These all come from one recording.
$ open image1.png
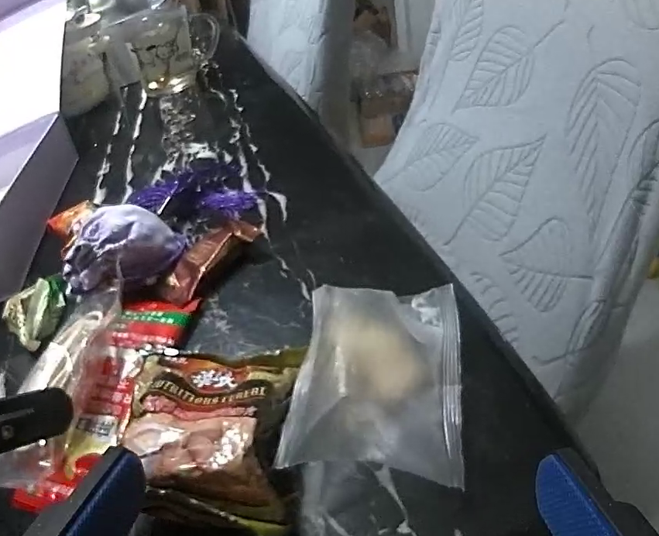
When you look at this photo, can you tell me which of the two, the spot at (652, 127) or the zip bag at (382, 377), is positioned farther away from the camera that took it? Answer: The spot at (652, 127).
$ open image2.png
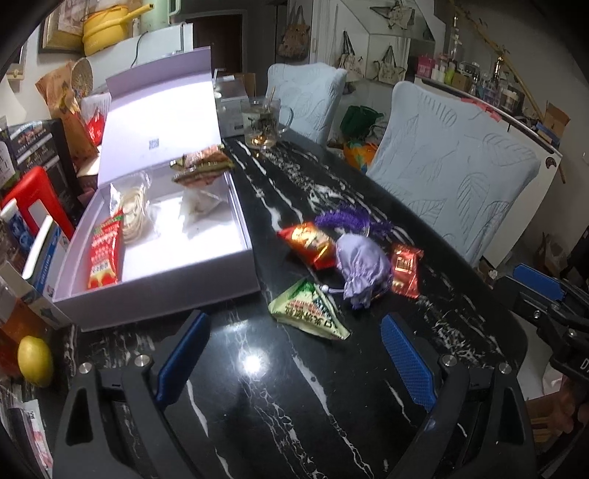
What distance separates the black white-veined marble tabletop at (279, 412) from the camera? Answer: 140 millimeters.
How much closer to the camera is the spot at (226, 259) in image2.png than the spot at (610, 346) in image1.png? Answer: 248 millimeters.
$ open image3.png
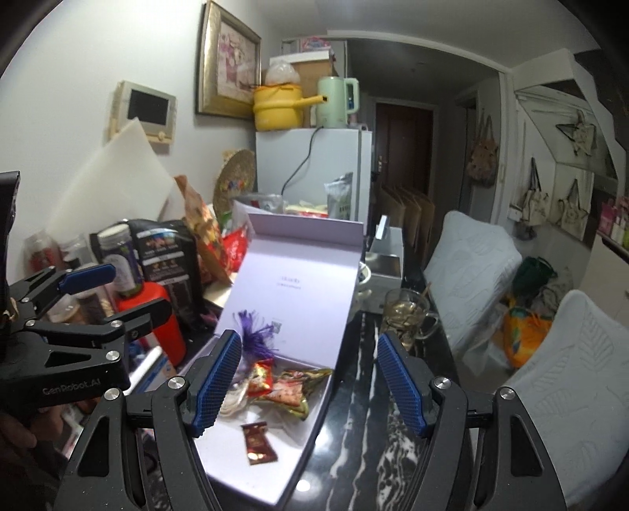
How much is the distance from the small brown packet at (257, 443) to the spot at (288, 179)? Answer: 975 millimeters.
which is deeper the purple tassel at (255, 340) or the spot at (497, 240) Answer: The spot at (497, 240).
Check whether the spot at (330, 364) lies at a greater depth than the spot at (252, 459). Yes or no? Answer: Yes.
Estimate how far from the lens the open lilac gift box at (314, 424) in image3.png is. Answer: 265 millimeters.
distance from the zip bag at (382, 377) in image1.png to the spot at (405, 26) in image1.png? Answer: 2103 millimeters.
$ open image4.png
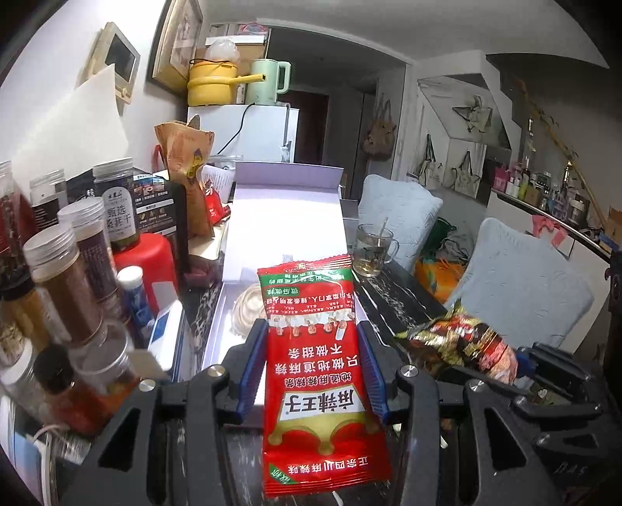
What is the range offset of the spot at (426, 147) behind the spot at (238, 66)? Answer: 998 millimeters.
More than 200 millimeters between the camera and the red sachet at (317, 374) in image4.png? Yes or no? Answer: No.
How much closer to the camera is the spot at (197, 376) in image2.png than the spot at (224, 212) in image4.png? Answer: 345 millimeters.
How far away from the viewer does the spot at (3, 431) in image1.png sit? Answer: 122 millimeters.
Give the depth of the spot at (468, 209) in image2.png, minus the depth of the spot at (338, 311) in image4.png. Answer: 285 millimeters.
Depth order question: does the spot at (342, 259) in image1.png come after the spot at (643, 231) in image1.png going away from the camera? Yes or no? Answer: No.
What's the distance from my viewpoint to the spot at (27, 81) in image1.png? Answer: 431 millimeters.
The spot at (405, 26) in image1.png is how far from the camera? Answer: 1928 millimeters.
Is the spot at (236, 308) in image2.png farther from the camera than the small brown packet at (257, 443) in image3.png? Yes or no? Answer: No.
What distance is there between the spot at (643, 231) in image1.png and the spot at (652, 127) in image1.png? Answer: 93 millimeters.
